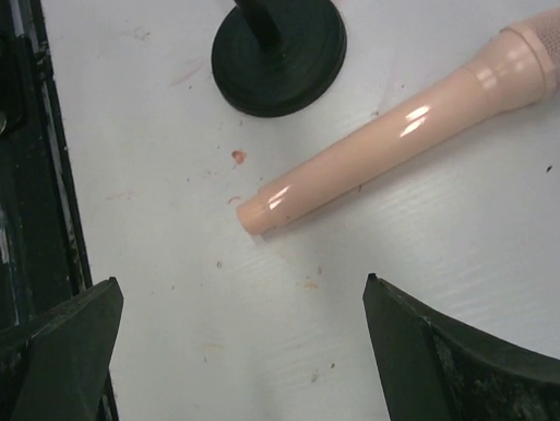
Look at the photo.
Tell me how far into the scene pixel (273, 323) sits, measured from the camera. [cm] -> Its depth is about 30.1 centimetres.
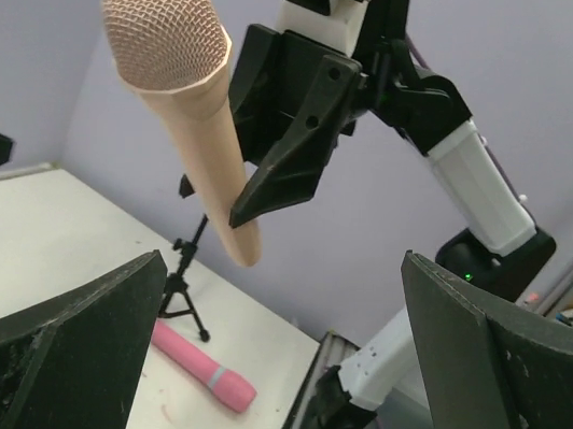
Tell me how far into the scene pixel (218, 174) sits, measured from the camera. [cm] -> Its depth is about 22.9 centimetres.
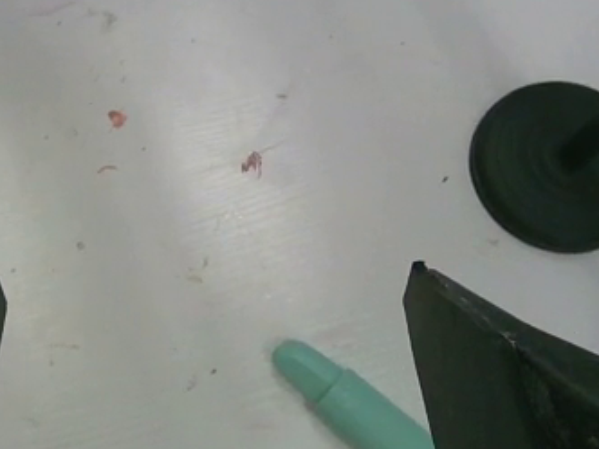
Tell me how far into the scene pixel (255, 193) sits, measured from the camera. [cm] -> Its depth is about 43.8 centimetres.
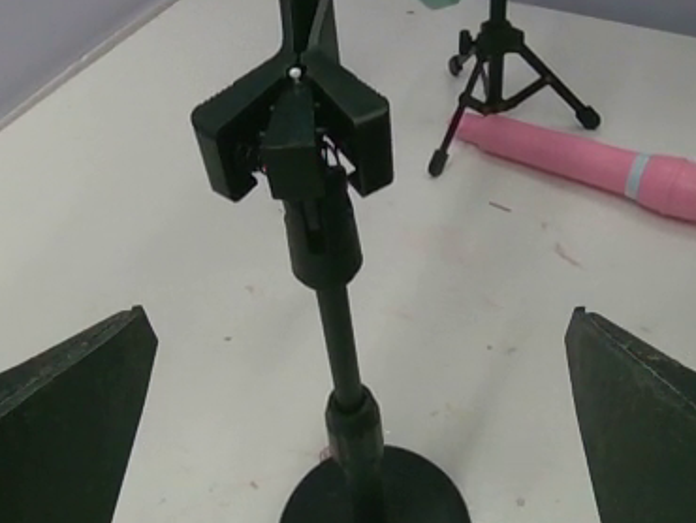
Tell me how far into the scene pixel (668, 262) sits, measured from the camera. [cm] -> Its depth is about 53.4 centimetres.
